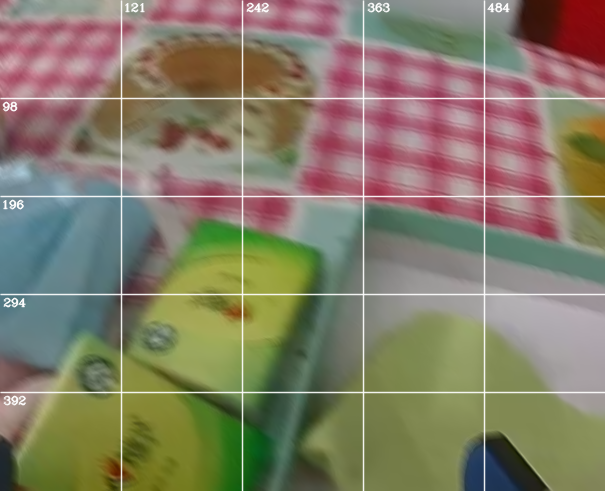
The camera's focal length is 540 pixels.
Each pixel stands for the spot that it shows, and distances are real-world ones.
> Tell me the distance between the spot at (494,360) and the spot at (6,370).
6.3 in
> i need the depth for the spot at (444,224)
7.5 in
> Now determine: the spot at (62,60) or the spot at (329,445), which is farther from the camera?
the spot at (62,60)
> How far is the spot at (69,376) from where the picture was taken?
5.0 in
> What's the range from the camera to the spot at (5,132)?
9.9 in
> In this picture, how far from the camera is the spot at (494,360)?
6.9 in
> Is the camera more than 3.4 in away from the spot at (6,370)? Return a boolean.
true
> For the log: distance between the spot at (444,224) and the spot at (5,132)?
8.8 in
